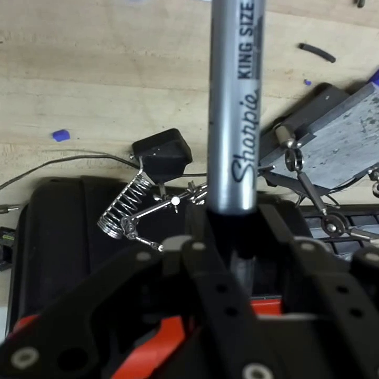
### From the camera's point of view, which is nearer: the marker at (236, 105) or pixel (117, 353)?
Pixel (117, 353).

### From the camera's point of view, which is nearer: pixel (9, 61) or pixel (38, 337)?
Pixel (38, 337).

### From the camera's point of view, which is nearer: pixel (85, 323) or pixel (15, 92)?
Pixel (85, 323).

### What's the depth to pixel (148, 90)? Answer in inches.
About 14.1 inches.

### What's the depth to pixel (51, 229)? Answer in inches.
About 15.8 inches.

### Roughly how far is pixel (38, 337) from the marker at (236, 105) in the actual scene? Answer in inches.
About 4.3 inches.

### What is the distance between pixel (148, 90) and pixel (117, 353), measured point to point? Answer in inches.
About 11.4 inches.

